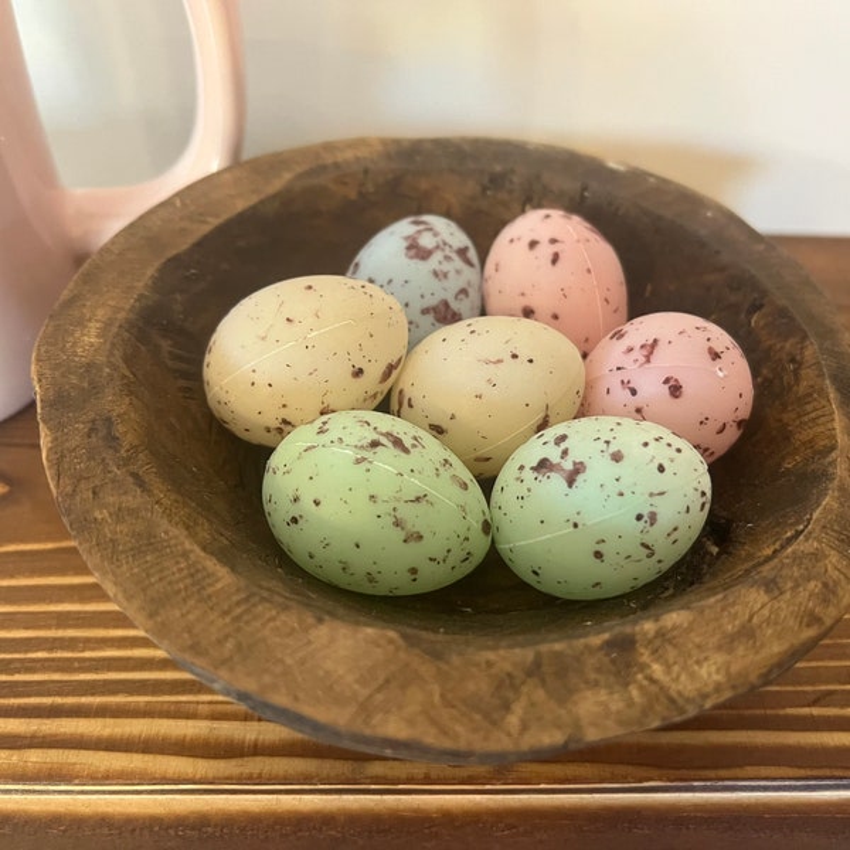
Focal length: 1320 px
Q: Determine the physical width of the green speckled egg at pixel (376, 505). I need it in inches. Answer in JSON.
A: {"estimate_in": 1.6}
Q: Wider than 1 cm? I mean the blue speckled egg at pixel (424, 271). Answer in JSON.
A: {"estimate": true}
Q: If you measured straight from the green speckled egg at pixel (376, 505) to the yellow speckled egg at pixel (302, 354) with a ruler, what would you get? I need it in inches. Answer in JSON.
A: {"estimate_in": 1.9}
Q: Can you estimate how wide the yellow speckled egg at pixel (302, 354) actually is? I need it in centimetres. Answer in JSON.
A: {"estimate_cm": 3.5}
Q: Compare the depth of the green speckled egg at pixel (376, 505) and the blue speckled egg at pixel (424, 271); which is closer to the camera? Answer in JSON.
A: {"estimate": "green speckled egg"}
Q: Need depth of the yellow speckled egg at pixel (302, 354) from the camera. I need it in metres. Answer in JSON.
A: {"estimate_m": 0.327}
